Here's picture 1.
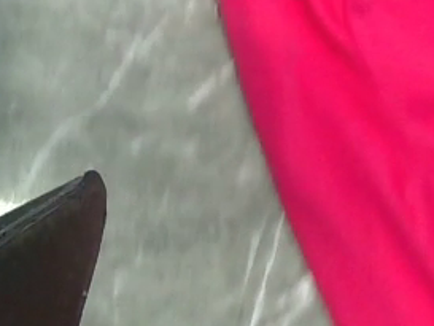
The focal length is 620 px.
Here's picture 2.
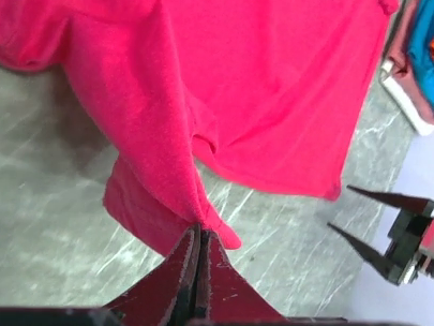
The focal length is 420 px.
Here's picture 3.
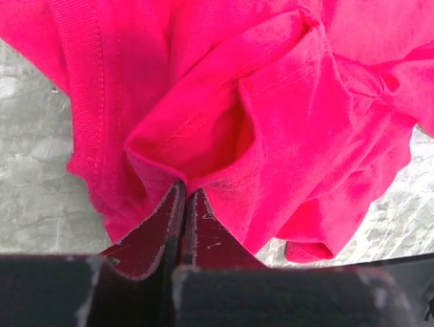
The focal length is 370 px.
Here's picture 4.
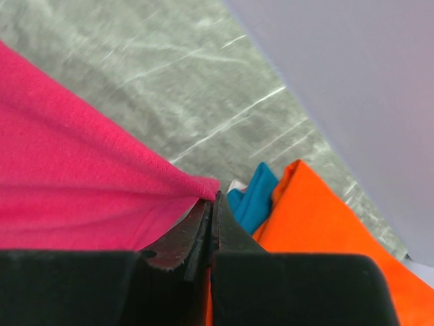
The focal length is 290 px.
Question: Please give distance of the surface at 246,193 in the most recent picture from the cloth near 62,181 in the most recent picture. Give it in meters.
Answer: 0.130 m

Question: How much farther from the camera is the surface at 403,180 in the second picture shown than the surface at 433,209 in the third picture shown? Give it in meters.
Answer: 0.510 m

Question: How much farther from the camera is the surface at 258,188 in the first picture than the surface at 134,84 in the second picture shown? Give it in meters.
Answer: 0.176 m

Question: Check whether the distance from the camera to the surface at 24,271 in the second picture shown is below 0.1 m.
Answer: no

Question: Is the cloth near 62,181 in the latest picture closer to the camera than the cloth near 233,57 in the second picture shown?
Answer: yes

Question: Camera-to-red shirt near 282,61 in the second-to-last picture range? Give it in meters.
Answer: 0.170 m

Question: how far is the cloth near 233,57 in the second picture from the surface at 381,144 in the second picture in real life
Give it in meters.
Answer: 0.440 m

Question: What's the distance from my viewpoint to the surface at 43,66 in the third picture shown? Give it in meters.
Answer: 0.148 m

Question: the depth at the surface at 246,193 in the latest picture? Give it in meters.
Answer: 0.234 m

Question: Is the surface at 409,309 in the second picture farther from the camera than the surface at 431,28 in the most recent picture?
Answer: yes

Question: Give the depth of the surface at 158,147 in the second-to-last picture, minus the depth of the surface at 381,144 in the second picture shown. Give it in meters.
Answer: -0.541 m

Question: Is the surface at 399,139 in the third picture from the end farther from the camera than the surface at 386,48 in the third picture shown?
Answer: yes

